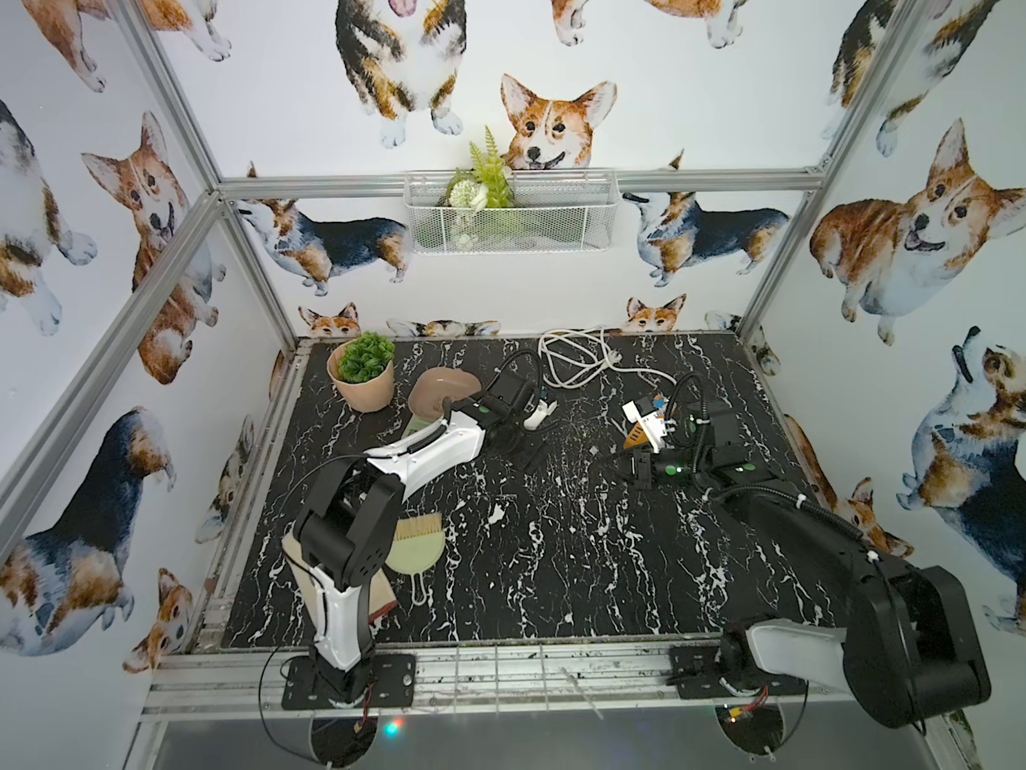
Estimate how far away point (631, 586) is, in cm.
84.8
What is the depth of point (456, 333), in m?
1.267
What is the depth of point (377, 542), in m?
0.506
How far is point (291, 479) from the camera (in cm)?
99.0
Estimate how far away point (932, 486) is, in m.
0.754
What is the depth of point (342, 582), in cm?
50.6
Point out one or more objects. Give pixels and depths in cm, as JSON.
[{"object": "terracotta pot with plant", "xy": [361, 369], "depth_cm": 102.1}, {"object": "artificial fern with flower", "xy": [481, 190], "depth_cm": 82.9}, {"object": "aluminium frame post", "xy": [896, 17], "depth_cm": 76.0}]
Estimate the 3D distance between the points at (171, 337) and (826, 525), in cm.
98.6
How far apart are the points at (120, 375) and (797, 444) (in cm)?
128.2
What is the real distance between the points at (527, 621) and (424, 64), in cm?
95.1
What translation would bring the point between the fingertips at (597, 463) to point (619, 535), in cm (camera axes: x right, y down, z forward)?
5.9, 15.1, 8.7
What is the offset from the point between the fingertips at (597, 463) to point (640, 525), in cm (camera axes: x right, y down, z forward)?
10.4, 13.7, 10.4
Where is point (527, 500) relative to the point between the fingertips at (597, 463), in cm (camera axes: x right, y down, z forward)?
-11.1, 9.7, 13.8
